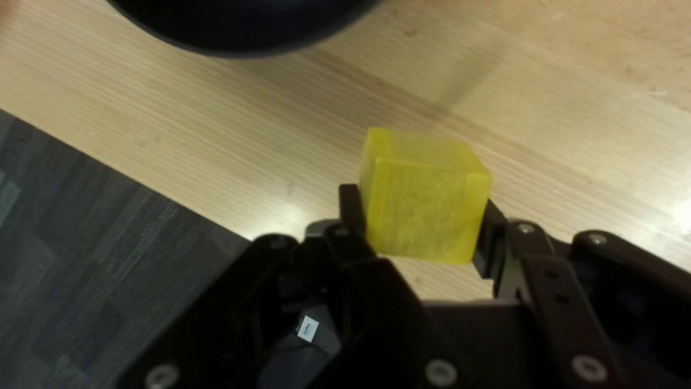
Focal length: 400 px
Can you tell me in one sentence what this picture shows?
A black gripper is holding a yellow cube above a light wooden table, with part of a dark round object at the top edge.

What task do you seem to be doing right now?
Picking up and moving a block

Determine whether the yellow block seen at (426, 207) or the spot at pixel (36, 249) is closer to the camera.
the yellow block seen at (426, 207)

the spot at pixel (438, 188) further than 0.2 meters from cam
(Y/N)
N

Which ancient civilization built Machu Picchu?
The Inca

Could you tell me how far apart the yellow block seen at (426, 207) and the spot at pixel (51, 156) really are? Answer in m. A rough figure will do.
1.64 meters

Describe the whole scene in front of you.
My black gripper is holding a yellow cube over a light wooden surface. A black, rounded object is partly visible at the top of the view. To the lower left, past the table's edge, there is a dark grey patterned floor.

